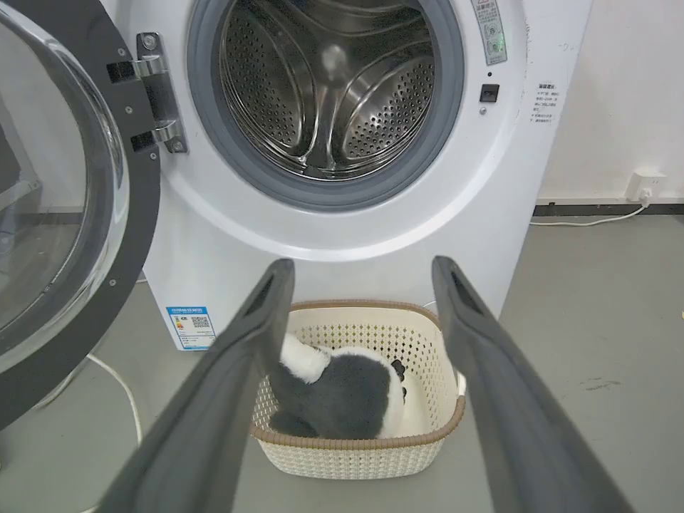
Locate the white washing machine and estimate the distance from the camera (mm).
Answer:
[346,235], 542 mm

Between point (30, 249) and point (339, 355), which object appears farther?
point (339, 355)

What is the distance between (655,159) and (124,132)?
1.360m

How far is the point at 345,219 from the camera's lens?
526 millimetres

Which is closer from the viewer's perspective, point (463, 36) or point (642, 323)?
point (463, 36)

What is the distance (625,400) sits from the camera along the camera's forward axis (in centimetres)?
57.2

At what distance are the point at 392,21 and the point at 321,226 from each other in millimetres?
465

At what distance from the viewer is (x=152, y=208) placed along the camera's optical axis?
438mm

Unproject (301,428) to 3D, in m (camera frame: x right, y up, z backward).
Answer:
(-0.061, -0.258, -0.530)

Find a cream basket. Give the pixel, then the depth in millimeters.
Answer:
(446,399), 480 millimeters

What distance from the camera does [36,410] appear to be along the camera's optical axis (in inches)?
24.60

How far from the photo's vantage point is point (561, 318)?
2.420ft

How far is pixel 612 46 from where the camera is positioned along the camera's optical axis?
80.1 cm

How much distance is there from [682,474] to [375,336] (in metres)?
0.519

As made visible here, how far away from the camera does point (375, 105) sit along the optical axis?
76.6cm

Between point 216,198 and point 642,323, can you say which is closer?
point 216,198

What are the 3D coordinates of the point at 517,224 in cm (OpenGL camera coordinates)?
(26.6, 4.8, -50.4)

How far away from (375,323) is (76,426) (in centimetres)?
52.2

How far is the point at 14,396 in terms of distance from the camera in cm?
34.1
